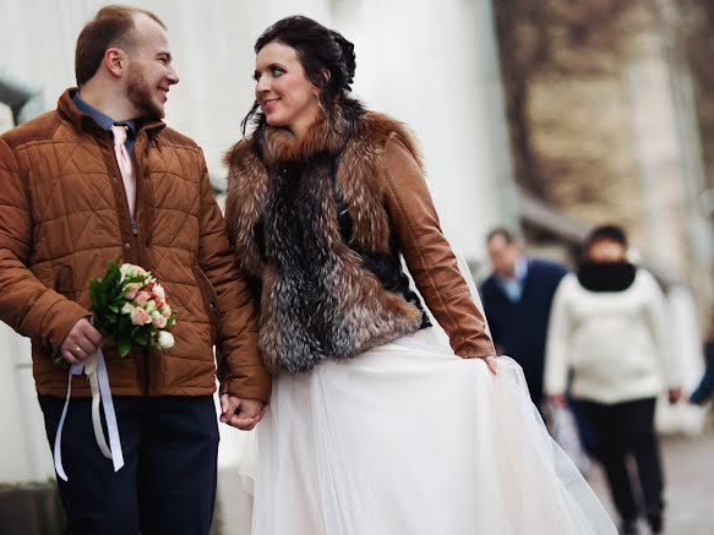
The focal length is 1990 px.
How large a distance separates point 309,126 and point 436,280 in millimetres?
618

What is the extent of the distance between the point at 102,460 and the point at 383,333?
994 mm

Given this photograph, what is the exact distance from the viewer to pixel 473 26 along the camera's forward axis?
26.3m

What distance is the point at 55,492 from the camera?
7.58 metres

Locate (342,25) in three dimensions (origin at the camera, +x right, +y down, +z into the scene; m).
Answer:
(-0.13, -2.14, 17.52)

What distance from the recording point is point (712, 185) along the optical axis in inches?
2147

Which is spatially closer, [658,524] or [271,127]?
[271,127]

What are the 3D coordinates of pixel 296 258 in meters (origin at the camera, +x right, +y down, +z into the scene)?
(-0.18, -0.03, 6.02)

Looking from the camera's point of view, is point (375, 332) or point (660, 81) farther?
point (660, 81)

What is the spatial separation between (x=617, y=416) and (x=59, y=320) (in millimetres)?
7441

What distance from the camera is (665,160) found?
133ft

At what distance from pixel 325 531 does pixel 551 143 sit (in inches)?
1361

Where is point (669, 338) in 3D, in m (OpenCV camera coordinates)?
(1.95, 0.44, 12.45)

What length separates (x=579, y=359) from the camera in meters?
12.3

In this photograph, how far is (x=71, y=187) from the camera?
553 cm

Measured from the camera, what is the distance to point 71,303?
5324 mm

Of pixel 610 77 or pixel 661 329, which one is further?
pixel 610 77

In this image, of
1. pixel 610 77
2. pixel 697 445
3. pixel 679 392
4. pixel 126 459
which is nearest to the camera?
pixel 126 459

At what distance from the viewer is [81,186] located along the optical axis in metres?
5.54

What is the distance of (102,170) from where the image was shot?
18.4 ft

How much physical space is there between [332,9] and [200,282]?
12.0 meters

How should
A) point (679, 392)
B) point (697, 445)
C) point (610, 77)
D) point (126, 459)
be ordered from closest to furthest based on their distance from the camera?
point (126, 459)
point (679, 392)
point (697, 445)
point (610, 77)

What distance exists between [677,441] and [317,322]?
24112 mm
